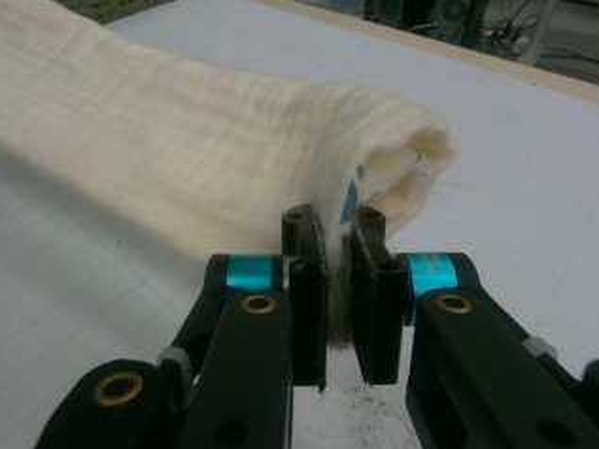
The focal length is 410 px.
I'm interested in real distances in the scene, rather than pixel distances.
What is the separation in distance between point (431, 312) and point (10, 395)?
0.564 feet

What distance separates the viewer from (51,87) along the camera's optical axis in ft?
0.545

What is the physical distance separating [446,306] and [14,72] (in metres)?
0.196

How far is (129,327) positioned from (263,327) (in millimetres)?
140

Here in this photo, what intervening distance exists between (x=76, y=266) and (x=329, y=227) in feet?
0.529

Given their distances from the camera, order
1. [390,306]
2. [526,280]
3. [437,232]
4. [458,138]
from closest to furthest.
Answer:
1. [390,306]
2. [526,280]
3. [437,232]
4. [458,138]

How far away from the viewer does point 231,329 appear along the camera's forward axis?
61mm

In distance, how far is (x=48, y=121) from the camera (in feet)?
0.516

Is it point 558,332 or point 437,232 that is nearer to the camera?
point 558,332

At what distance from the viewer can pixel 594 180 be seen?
247 mm

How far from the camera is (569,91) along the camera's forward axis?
32.5cm

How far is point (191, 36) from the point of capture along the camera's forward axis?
39.5 cm

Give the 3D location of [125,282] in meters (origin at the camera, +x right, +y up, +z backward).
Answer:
(-0.084, -0.028, -0.195)

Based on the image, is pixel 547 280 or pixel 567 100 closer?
pixel 547 280

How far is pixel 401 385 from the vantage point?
162 mm

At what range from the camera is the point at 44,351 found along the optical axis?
0.170 metres

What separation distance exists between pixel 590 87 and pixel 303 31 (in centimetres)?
25.7

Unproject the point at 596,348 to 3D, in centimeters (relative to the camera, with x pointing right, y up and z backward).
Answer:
(12.3, -5.2, -17.4)

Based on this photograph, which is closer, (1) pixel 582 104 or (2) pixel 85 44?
(2) pixel 85 44

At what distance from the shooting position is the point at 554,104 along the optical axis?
11.98 inches

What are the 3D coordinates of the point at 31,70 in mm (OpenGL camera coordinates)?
(-115, 66, -171)

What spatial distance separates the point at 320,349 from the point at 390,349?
0.046 ft

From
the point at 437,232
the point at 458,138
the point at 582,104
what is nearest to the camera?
the point at 437,232
